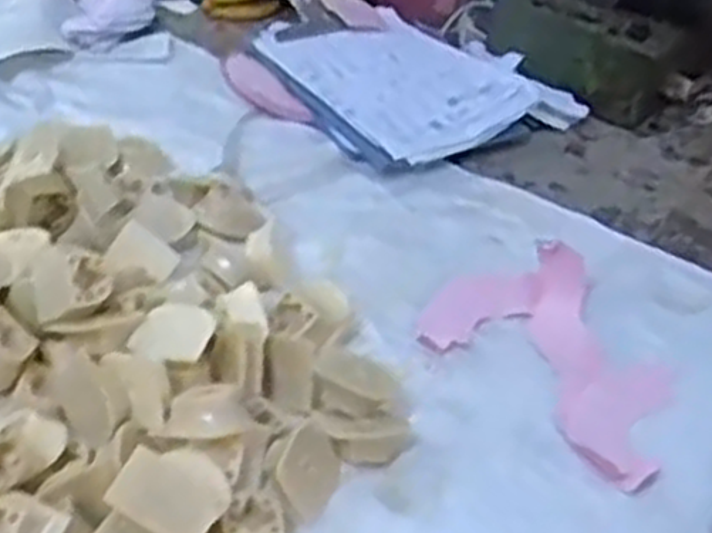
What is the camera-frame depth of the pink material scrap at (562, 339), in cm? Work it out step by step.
Edges: (429, 303), (657, 473)
Real span parallel to the image plane ≈ 17.4 cm
Span in pixels = √((657 − 429)² + (473 − 303)²) = 284 px
Focal length ≈ 1070 px
Distance from the camera = focal length × real span / span in pixels = 1070 × 17.4 / 284 = 65.6 cm
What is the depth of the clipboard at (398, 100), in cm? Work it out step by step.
Edges: (274, 26), (562, 128)
Real span parallel to the image plane ≈ 25.7 cm
Span in pixels = √((562 − 274)² + (128 − 26)²) = 306 px
Distance from the camera = focal length × real span / span in pixels = 1070 × 25.7 / 306 = 89.9 cm
